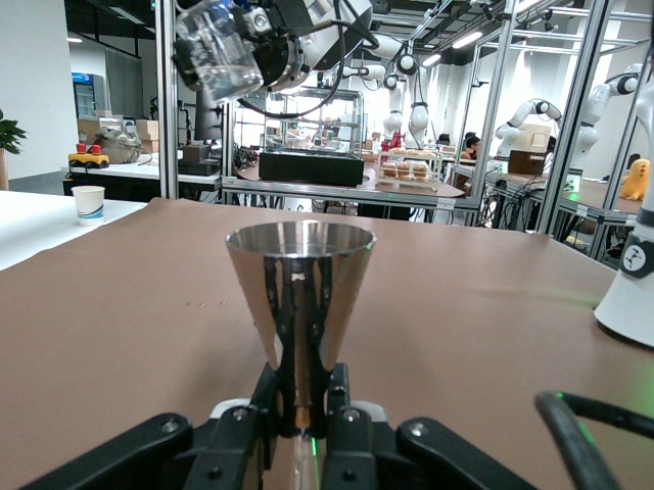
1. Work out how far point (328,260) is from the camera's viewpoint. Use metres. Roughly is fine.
It's 0.10 metres away.
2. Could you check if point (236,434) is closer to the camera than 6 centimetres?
no
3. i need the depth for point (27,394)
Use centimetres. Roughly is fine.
Maybe 37 centimetres.
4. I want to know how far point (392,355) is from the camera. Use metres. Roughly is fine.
Around 0.49 metres.
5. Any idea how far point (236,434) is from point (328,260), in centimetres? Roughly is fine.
That's roughly 5 centimetres.
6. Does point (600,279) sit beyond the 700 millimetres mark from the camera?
yes
